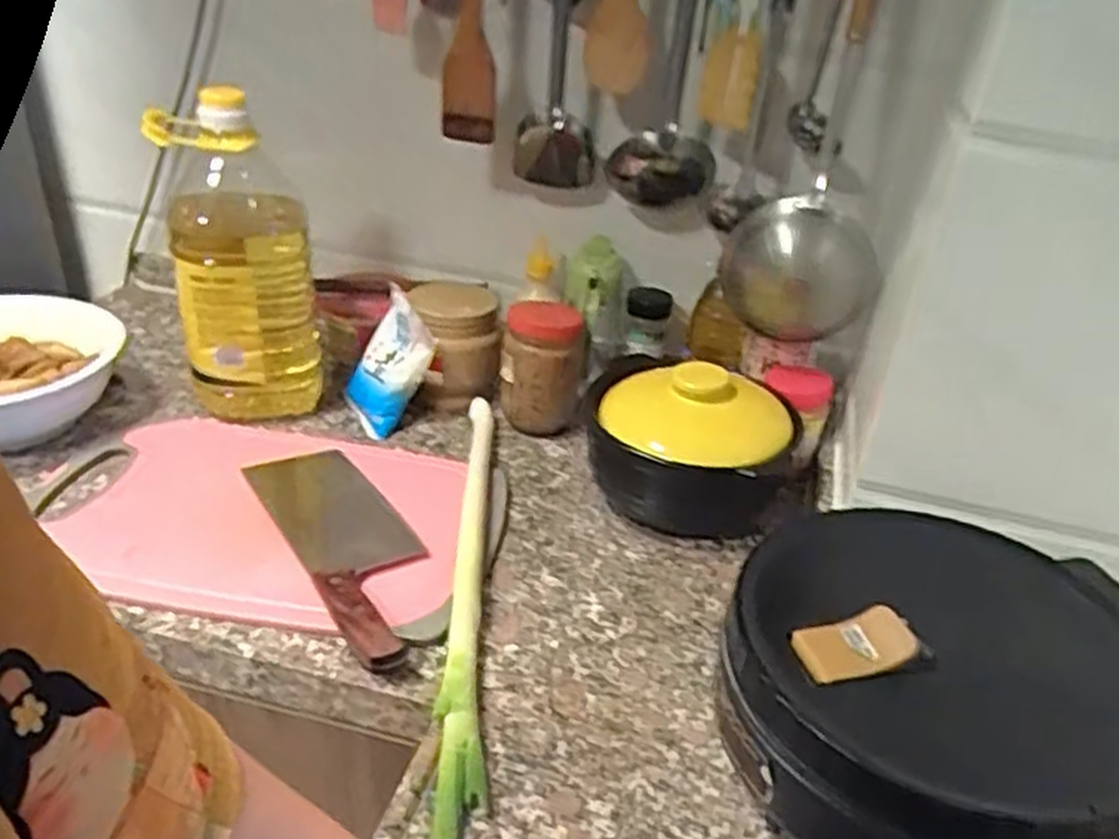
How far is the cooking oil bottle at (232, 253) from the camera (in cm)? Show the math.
Edges: (207, 85), (276, 418)
Physical span ≈ 34.7 cm
Span in pixels = √((276 − 207)² + (418 − 85)²) = 340 px
Focal length ≈ 880 px
Distance from the camera = focal length × physical span / span in pixels = 880 × 34.7 / 340 = 89.8 cm
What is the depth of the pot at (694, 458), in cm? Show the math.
Edges: (587, 438), (800, 438)
Physical span ≈ 21.4 cm
Span in pixels = 800 − 587 = 213 px
Distance from the camera = focal length × physical span / span in pixels = 880 × 21.4 / 213 = 88.4 cm
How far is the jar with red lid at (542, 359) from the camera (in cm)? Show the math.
Edges: (548, 300), (537, 436)
Physical span ≈ 15.1 cm
Span in pixels = √((548 − 537)² + (436 − 300)²) = 136 px
Distance from the camera = focal length × physical span / span in pixels = 880 × 15.1 / 136 = 97.7 cm
